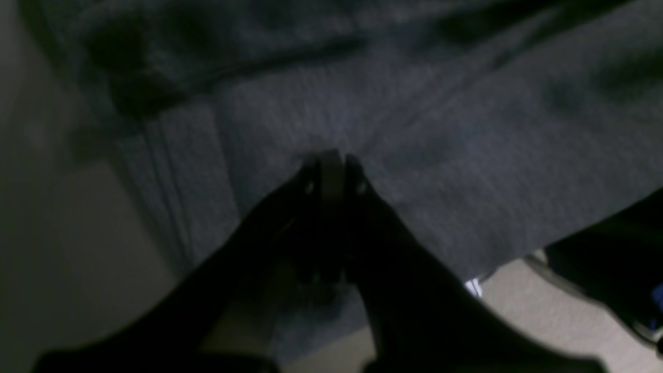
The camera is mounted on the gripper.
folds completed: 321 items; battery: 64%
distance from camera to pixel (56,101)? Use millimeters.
137 mm
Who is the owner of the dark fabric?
Can't tell from the photo.
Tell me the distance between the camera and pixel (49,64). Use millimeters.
135 mm
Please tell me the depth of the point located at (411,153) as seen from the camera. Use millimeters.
147 mm
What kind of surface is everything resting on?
It rests on a plain, pale surface that looks greyish to beige.
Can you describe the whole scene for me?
A rumpled piece of dark grey-blue fabric with folds and seams fills most of the view. Black gripper parts reach in from the bottom edge over it. A pale surface shows around it, with a dark cable-like strand at the lower right.
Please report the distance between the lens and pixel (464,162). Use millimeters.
151 mm
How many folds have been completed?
321 items
